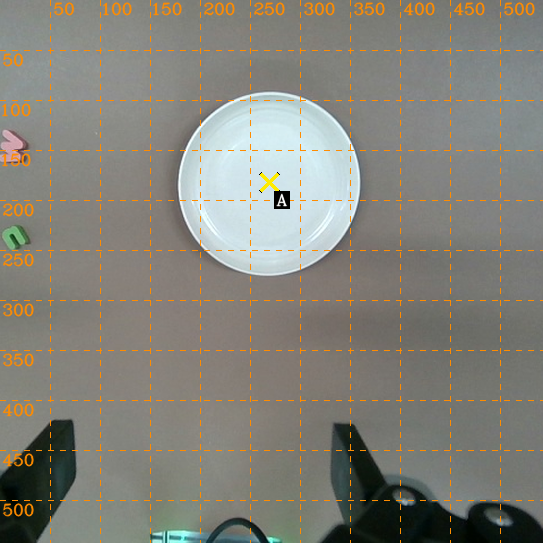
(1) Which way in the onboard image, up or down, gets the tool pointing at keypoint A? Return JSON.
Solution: {"answer": "up"}
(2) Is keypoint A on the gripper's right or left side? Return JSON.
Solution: {"answer": "right"}
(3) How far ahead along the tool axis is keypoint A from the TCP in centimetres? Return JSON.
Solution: {"answer_cm": 34.7}
